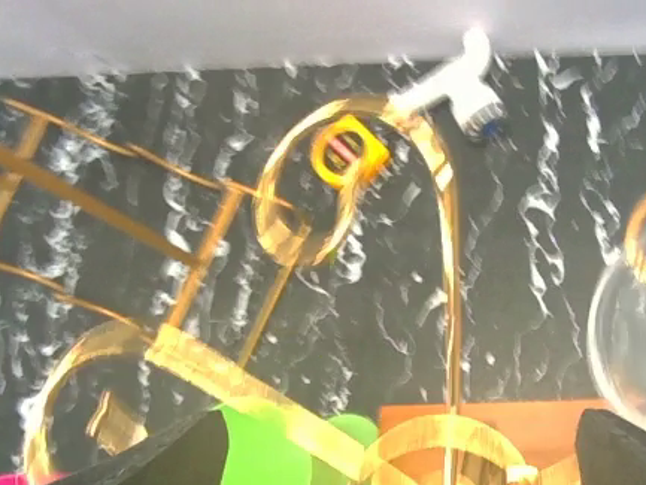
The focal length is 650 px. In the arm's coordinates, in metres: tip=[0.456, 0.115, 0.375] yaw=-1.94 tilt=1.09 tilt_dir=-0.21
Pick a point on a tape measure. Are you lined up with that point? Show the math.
Tape measure: pixel (346, 144)
Spot straight below the gripper: (531, 448)
Gap right in the image ≈ -0.142 m
Gap up in the image ≈ 0.256 m
Image right, in the arm's axes = (cos(yaw), sin(yaw)) = (cos(-1.94), sin(-1.94)) = (-0.361, -0.933)
Image up, in the arm's axes = (-sin(yaw), cos(yaw)) = (0.933, -0.361)
Move = gap right × image right + gap up × image up = -0.142 × (-0.361, -0.933) + 0.256 × (0.933, -0.361) = (0.290, 0.040) m
Target = tip + move = (0.456, 0.115) + (0.290, 0.040) = (0.746, 0.155) m
Distance to move = √(0.290² + 0.040²) = 0.293 m
Lined up (within 0.02 m)? 0.293 ≥ 0.02, so no
